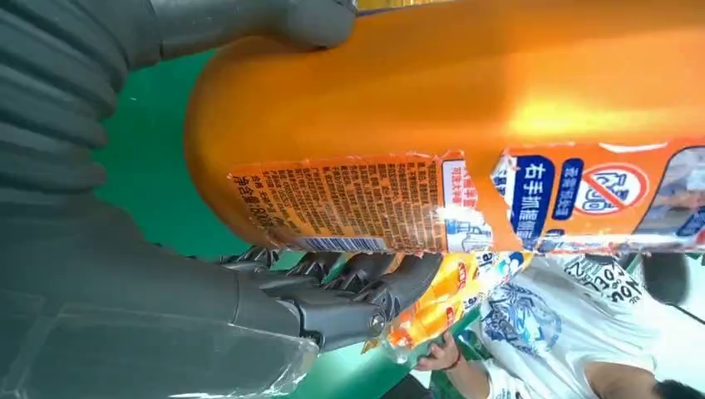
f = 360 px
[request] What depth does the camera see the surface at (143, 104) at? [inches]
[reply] 7.5 in or so.
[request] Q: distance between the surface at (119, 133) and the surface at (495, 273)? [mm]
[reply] I'd say 474 mm.
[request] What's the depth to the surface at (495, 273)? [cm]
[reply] The depth is 50.7 cm.
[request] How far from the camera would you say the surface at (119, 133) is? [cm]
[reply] 19.2 cm.
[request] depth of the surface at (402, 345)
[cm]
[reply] Around 48.9 cm.
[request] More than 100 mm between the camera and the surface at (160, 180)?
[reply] Yes
